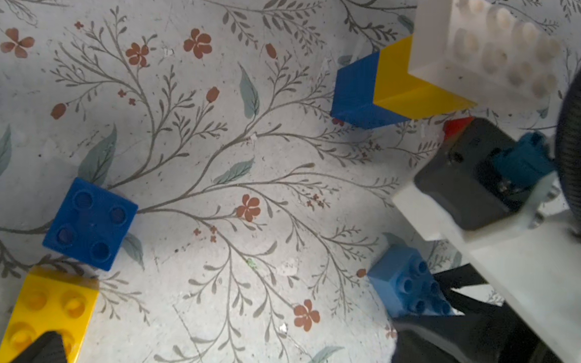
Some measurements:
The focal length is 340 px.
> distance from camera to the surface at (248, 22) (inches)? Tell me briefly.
Roughly 8.1 in.
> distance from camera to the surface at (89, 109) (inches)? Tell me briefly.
Roughly 6.2 in.
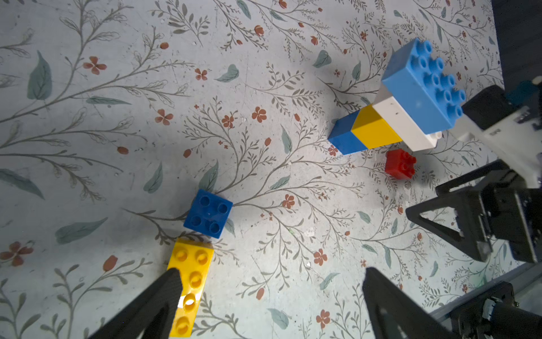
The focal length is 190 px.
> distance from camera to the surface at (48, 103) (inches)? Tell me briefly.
Roughly 5.7 in.
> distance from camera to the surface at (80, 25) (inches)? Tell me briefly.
Roughly 6.1 in.
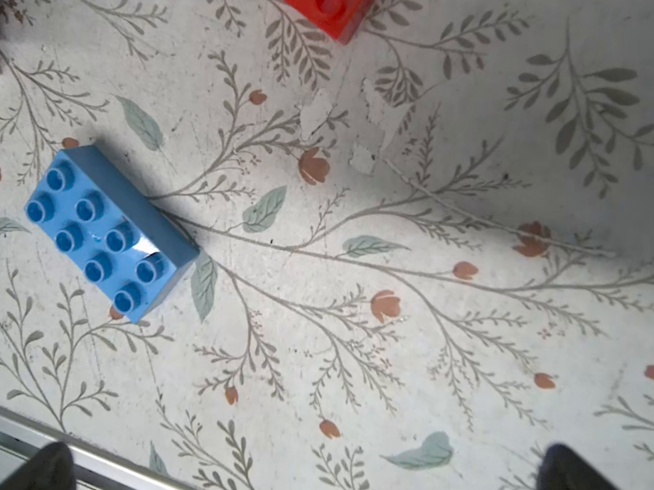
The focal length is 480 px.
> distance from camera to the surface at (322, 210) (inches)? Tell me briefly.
Roughly 7.2 in.
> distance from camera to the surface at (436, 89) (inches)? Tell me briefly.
Roughly 6.5 in.
